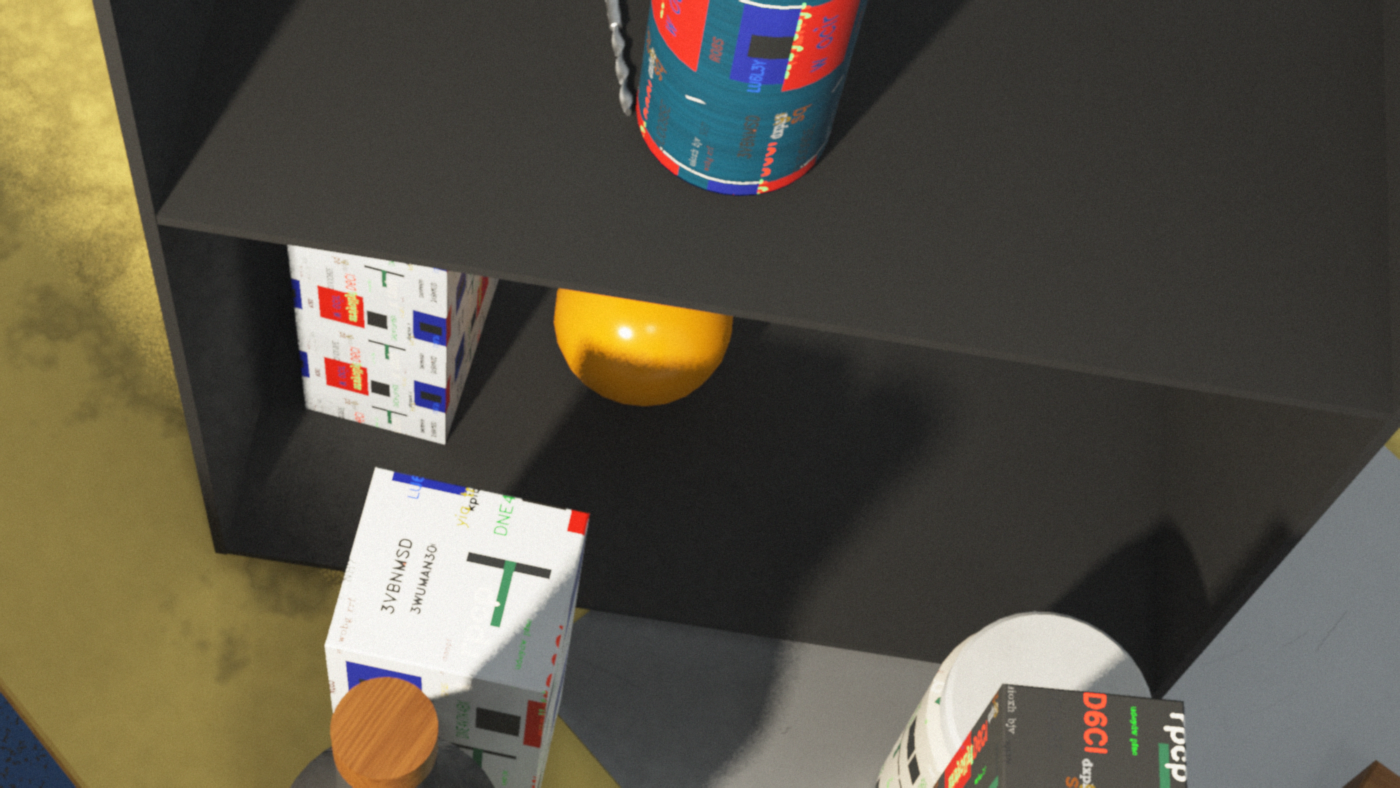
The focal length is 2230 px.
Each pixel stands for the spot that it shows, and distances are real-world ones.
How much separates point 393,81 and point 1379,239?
0.339m

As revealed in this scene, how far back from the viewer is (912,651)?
3.181 feet

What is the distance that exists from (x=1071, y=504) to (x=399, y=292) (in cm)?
32.9

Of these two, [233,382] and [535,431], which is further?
[535,431]

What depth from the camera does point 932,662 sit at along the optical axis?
0.973 metres

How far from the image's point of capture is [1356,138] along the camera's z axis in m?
0.780

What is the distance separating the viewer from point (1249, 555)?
86.4cm

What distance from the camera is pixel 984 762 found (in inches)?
26.21

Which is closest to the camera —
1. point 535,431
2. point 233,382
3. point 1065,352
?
point 1065,352

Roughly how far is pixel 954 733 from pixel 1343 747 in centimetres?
25.2

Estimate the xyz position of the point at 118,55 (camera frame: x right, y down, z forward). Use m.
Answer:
(-0.166, -0.097, 0.636)

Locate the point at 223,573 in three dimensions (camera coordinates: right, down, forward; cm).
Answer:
(-20.6, 7.7, 96.0)

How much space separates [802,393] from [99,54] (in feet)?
1.239

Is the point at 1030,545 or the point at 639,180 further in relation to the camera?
the point at 1030,545

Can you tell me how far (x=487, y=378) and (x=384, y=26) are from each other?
10.91 inches

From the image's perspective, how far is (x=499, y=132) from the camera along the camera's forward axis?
743 mm

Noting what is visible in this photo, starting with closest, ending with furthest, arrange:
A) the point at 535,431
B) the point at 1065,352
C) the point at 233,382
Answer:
1. the point at 1065,352
2. the point at 233,382
3. the point at 535,431

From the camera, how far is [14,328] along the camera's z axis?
1.003 m

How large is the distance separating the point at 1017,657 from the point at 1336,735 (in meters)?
0.227

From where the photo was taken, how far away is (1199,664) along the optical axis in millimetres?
987

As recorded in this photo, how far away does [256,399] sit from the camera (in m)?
0.976

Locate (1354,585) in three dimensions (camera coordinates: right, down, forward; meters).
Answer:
(0.298, 0.087, 1.013)

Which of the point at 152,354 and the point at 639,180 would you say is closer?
the point at 639,180
